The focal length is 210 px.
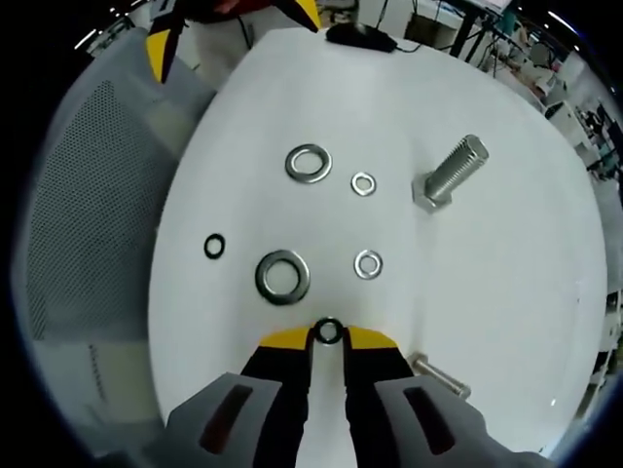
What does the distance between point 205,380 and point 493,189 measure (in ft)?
0.994

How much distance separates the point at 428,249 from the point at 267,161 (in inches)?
5.45

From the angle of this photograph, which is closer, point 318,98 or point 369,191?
point 369,191

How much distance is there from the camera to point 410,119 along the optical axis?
164mm

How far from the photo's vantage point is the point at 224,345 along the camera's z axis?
118 mm

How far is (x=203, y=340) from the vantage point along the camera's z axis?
0.118 m

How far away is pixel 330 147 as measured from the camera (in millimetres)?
153

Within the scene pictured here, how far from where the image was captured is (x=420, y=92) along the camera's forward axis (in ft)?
0.585

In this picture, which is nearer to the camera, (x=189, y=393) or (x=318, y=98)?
(x=189, y=393)

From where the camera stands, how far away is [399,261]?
13.1 cm

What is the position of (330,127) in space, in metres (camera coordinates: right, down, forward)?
(0.010, -0.096, 0.159)

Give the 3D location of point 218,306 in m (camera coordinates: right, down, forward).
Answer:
(-0.068, 0.047, 0.125)

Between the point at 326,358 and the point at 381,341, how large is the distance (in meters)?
0.048

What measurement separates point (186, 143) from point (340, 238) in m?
0.178

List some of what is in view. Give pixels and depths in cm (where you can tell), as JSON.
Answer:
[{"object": "large upright bolt", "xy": [450, 171], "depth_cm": 10.1}, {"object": "small bolt", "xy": [440, 374]}, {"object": "small dark washer", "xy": [329, 331], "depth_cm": 12.1}]

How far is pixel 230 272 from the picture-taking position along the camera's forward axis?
5.13 inches

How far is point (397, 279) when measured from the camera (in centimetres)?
12.8

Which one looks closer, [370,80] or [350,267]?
[350,267]
